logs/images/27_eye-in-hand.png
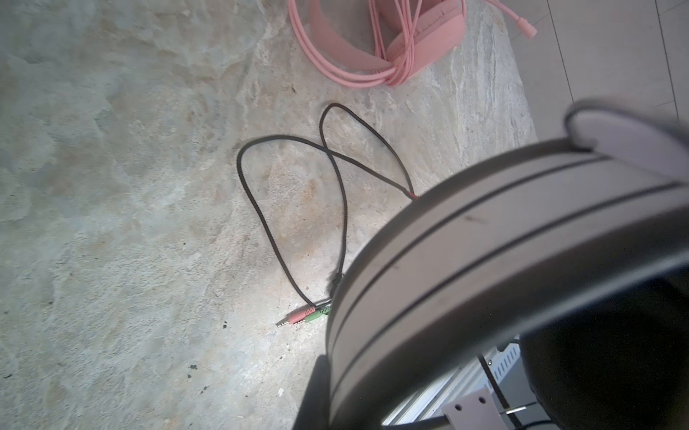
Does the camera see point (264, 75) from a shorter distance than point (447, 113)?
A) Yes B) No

A

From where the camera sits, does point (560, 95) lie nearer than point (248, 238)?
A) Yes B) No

B

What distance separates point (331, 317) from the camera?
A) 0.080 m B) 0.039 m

A

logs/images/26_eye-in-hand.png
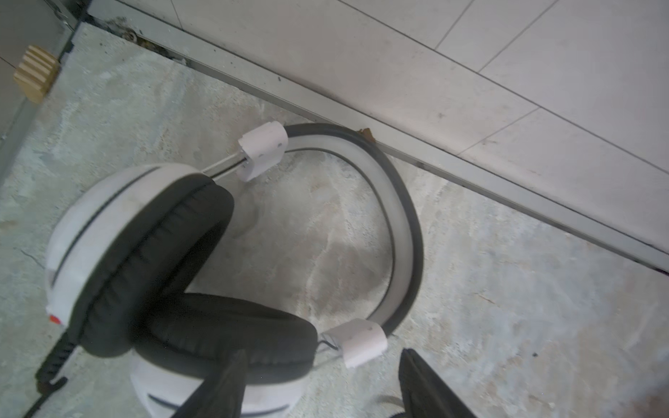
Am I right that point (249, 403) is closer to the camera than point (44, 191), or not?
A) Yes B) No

A

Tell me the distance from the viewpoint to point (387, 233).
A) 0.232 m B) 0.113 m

A

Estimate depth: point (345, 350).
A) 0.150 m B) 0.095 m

A

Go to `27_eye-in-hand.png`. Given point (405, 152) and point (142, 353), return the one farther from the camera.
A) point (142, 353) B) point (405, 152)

B

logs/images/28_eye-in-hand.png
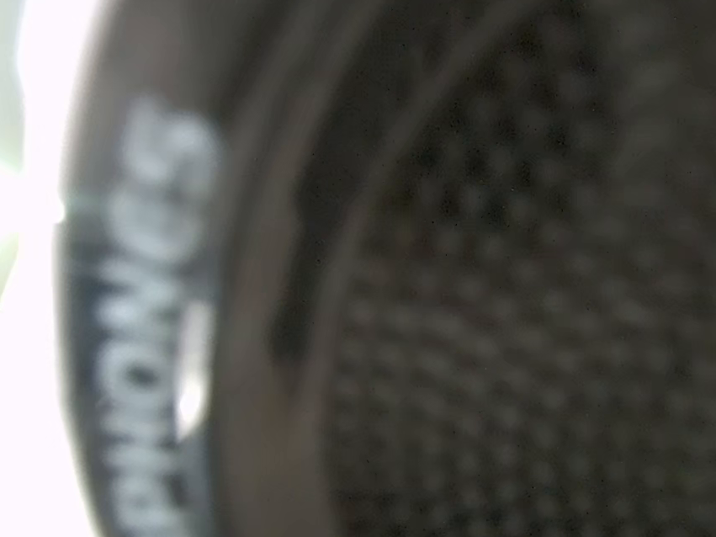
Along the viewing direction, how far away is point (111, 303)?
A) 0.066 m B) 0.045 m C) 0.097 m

A

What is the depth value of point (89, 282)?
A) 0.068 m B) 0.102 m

A

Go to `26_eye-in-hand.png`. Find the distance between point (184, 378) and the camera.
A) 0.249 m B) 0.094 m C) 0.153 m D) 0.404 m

B

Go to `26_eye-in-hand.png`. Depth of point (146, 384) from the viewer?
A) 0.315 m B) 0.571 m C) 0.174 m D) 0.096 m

D

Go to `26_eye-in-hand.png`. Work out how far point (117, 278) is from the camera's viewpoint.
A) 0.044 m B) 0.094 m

B

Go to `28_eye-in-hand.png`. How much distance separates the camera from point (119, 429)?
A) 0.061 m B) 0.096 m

A

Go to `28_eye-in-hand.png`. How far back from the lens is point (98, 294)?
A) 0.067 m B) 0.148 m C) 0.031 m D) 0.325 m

A

